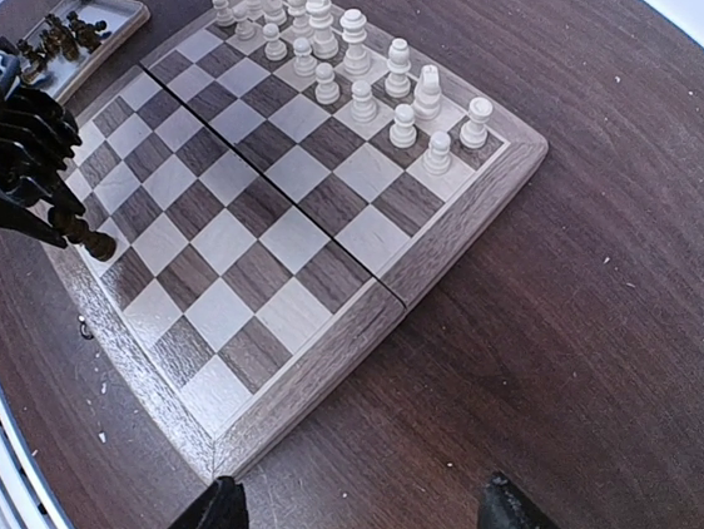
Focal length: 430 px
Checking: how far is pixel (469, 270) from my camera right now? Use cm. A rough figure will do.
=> 25 cm from the camera.
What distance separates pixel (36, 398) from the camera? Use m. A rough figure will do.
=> I'd say 0.24 m.
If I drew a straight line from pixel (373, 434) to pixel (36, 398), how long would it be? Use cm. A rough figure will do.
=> Roughly 24 cm.
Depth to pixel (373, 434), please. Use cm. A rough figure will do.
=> It's roughly 22 cm from the lens.
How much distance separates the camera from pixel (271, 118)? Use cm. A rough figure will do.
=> About 26 cm.
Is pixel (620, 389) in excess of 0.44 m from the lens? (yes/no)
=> no
